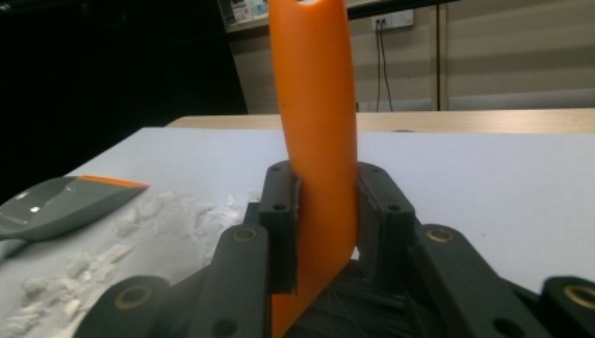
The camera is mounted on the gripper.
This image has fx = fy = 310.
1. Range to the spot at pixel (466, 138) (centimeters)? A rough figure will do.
Approximately 34 centimeters
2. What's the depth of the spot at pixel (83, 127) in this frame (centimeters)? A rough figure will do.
Approximately 103 centimeters
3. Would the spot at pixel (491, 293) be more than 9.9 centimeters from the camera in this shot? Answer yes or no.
No
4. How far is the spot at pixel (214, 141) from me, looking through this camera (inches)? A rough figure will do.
Approximately 20 inches
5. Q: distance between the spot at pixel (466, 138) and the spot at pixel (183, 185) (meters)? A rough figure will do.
Approximately 0.35 meters
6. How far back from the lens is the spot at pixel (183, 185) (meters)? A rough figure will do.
Approximately 0.41 meters
